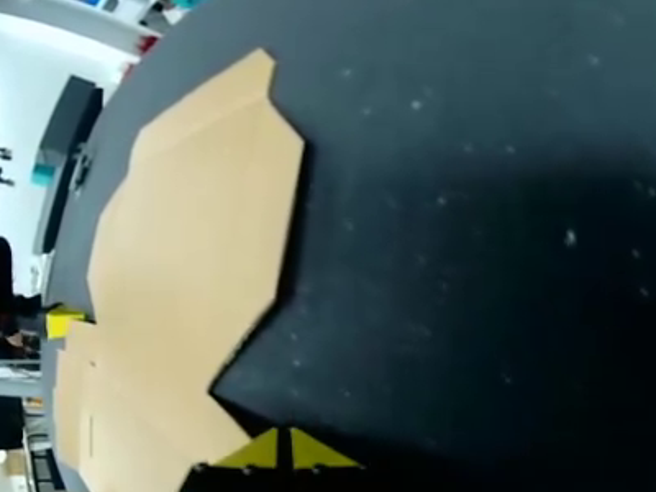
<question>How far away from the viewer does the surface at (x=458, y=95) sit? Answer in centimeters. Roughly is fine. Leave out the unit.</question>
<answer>9</answer>
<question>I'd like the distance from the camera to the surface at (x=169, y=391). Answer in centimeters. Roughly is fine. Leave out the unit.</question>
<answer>15</answer>
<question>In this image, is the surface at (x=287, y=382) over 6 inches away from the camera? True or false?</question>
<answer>false</answer>
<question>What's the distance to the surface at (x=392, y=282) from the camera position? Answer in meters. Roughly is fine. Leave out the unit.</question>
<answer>0.09</answer>
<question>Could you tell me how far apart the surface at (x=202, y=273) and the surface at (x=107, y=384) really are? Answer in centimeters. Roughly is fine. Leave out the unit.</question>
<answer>15</answer>
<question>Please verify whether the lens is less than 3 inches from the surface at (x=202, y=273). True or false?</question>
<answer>false</answer>
